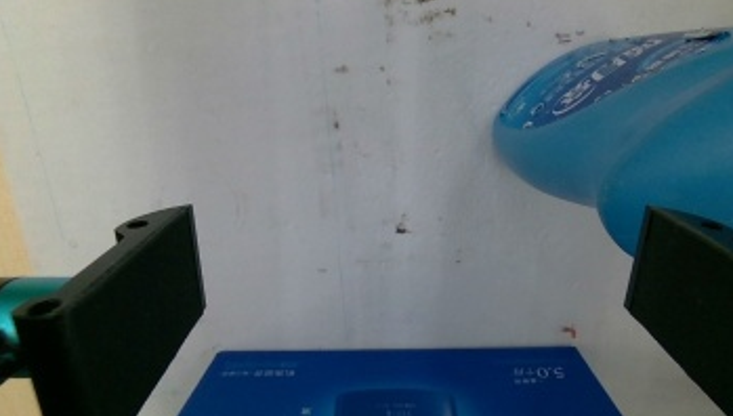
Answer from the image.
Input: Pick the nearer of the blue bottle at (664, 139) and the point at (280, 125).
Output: The blue bottle at (664, 139)
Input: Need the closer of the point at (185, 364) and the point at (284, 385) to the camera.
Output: The point at (284, 385)
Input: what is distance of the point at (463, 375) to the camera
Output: 28.5 cm
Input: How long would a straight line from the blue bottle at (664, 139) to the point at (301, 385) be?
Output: 23.7 cm
